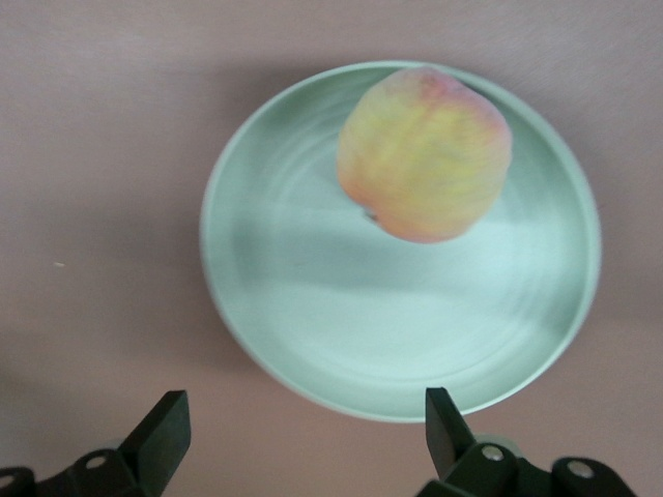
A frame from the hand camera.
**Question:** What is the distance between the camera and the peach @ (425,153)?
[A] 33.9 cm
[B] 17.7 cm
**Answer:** [B] 17.7 cm

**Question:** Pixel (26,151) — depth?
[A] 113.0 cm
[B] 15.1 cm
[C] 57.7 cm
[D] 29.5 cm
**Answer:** [D] 29.5 cm

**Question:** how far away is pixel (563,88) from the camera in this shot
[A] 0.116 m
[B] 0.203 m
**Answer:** [B] 0.203 m

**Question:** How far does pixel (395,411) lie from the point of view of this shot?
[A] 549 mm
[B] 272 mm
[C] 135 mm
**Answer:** [B] 272 mm

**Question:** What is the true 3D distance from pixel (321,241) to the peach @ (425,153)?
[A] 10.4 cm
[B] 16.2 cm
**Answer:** [A] 10.4 cm

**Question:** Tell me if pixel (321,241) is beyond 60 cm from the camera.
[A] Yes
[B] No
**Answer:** [B] No

